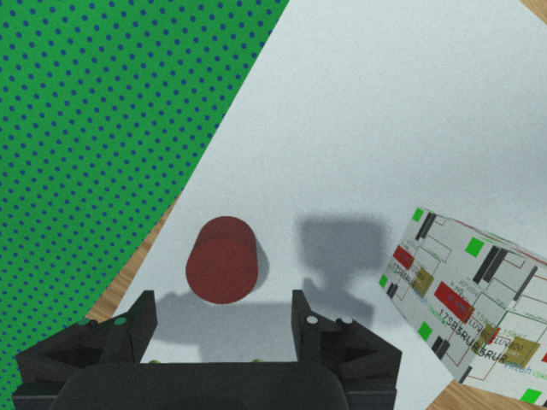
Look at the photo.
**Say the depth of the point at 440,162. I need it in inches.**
~9 in.

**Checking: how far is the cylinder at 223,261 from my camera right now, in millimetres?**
~181 mm.

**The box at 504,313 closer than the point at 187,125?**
Yes.

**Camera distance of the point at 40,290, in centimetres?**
~114 cm.

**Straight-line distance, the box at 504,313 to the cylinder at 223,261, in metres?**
~0.14 m.

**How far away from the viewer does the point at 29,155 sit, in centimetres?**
~101 cm.

